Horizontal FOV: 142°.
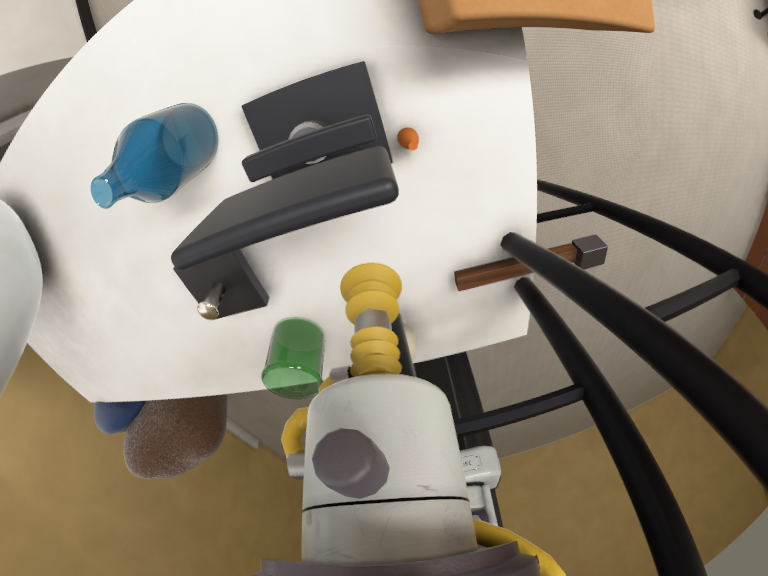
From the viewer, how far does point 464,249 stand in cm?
46.4

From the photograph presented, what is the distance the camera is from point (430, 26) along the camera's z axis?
0.235m

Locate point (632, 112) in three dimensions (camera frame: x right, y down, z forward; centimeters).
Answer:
(111.3, -78.6, 91.0)

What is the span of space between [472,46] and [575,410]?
11.953 feet

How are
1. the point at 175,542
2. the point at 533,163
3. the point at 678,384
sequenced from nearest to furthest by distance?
1. the point at 678,384
2. the point at 533,163
3. the point at 175,542

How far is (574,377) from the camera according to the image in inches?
11.45

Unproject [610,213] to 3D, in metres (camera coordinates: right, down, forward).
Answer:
(0.422, -0.139, 0.458)

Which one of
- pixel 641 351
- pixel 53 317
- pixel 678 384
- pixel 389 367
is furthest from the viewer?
pixel 53 317

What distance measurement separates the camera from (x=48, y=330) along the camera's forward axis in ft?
1.710

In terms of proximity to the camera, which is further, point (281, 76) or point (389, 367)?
point (281, 76)

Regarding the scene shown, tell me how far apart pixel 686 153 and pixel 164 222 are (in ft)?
7.175

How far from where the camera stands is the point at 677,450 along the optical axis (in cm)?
254.4

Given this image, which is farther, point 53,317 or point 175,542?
point 175,542

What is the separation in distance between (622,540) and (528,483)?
1.647m

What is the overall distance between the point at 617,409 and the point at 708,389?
119 mm

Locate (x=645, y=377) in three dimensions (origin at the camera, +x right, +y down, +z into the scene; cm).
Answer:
(309.6, 106.0, 263.7)

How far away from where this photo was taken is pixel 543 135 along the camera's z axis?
3.338 feet

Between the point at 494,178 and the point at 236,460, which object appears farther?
the point at 236,460

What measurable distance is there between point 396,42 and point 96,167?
47.0cm

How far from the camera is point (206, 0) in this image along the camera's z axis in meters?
0.204

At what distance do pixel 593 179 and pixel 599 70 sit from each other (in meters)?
0.507

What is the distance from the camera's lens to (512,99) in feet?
1.042

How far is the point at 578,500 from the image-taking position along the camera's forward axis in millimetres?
2753
